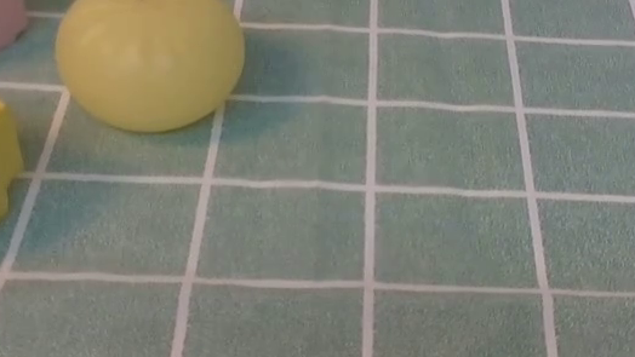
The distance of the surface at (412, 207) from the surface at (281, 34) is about 0.096 m.
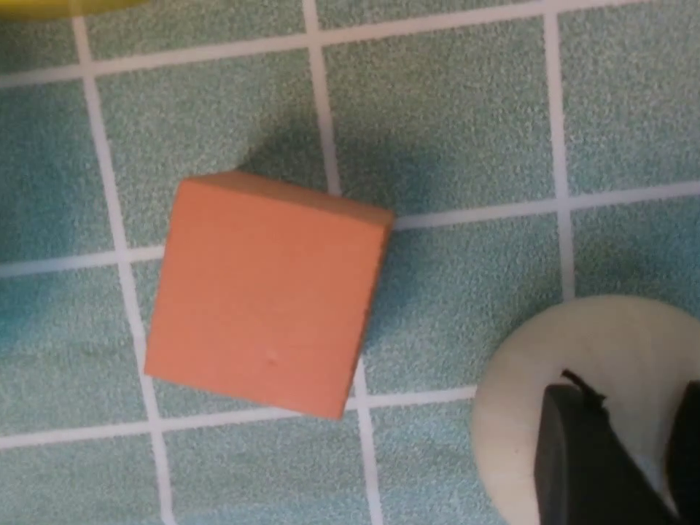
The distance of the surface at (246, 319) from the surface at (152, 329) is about 0.016 m.
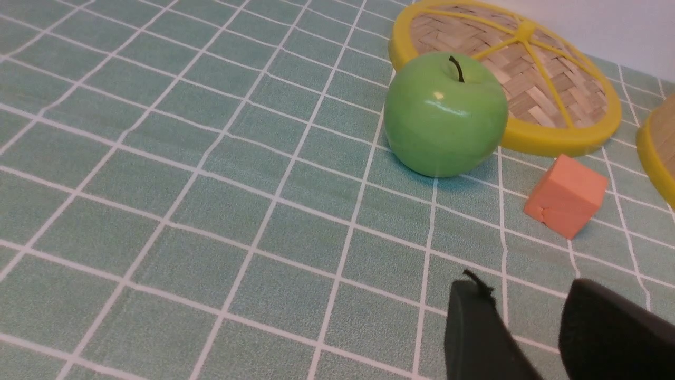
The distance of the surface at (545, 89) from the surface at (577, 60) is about 0.096 m.
